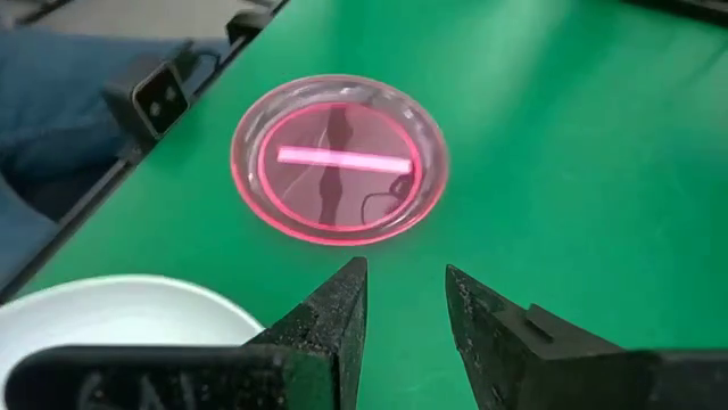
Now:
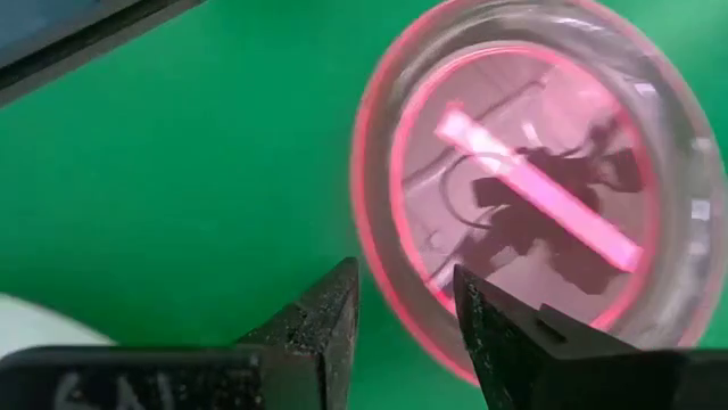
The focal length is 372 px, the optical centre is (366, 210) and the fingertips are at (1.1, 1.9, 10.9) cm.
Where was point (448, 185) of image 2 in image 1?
[309, 183]
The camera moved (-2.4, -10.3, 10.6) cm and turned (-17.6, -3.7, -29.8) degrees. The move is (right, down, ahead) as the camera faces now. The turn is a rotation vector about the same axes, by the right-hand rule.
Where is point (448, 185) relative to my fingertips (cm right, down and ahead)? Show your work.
Match in image 1: (309, 183)
Lens distortion: small
Without the rotation = (309, 183) rotated by (17.6, 3.7, 29.8) degrees = (382, 46)
Parallax in y = 46 - 185 = -139 px
Pixels from centre = 46 - 210 = -164 px
Depth = (focal length * move down - pixels from centre * move ahead) / parallax = (372 * (-10.3) - (-164) * 10.6) / (-139) = (-3831.6 - (-1738.4)) / (-139) = -2093.2 / (-139) = 15.1 cm
Right of the camera = (x - centre x) * depth / focal length = (448 - 366) * 15.1 / 372 = 3.3 cm
Down from the camera = (y - centre y) * depth / focal length = (185 - 210) * 15.1 / 372 = -1.0 cm
From the fingertips = (right, down, depth) - fingertips = (3.3, -1.0, 15.1) - (1.1, 1.9, 10.9) = (2.2, -2.9, 4.2) cm
Between the fingers? no
